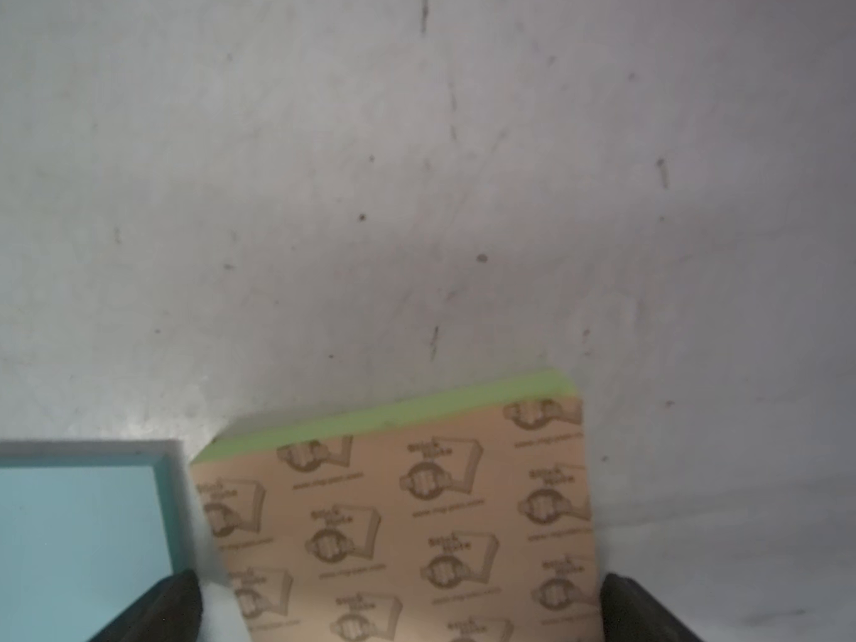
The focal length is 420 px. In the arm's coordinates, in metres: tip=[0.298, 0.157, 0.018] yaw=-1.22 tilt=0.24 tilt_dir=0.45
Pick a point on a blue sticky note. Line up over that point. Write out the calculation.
Blue sticky note: pixel (5, 554)
Going straight down, the gripper lands at: (400, 599)
Error right in the image ≈ -0.093 m
Error up in the image ≈ 0.007 m
Image right, in the arm's axes = (cos(yaw), sin(yaw)) = (cos(-1.22), sin(-1.22)) = (0.344, -0.939)
Image up, in the arm's axes = (-sin(yaw), cos(yaw)) = (0.939, 0.344)
Move = error right * image right + error up * image up = -0.093 * (0.344, -0.939) + 0.007 * (0.939, 0.344) = (-0.025, 0.090) m
Target = tip + move = (0.298, 0.157) + (-0.025, 0.090) = (0.273, 0.247) m
Length of the move = sqrt((-0.025)^2 + 0.090^2) = 0.093 m
Lined up to begin with (within 0.02 m)? 0.093 >= 0.02, so no
